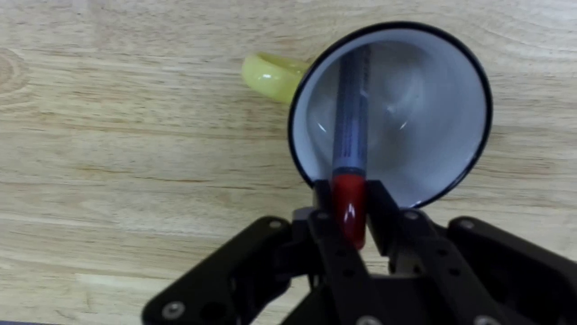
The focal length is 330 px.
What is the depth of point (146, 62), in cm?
23.6
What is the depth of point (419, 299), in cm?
8.8
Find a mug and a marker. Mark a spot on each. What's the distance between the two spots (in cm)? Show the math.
Mug: pixel (451, 144), depth ≈ 17.6 cm
Marker: pixel (350, 122), depth ≈ 17.4 cm
Gap across the image ≈ 5.5 cm
Depth gap = 17.6 - 17.4 = 0.2 cm
Straight-line distance = √(gap across the image² + depth gap²) = √(5.5² + 0.2²) = 5.5 cm
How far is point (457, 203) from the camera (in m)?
0.270
